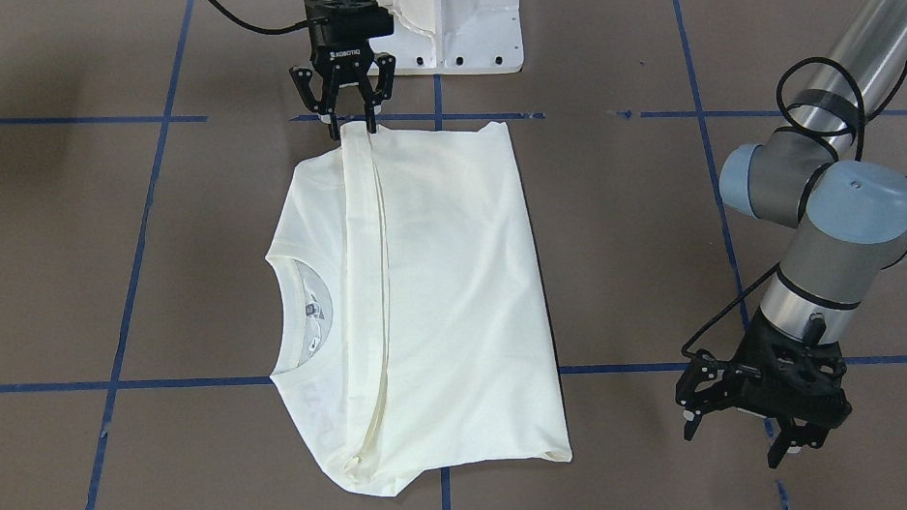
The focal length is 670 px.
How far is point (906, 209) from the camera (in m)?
0.526
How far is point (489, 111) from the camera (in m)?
1.008
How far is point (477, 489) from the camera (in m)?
0.780
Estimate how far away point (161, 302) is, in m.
0.853
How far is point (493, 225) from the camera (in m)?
0.910
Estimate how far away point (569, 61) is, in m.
1.059
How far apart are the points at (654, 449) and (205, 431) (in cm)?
53.6
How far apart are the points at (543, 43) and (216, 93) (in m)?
0.511
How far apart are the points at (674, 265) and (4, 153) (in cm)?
95.2
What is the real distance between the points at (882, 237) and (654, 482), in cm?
38.9
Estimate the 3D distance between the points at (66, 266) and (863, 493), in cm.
103.9
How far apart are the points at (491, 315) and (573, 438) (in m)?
0.184
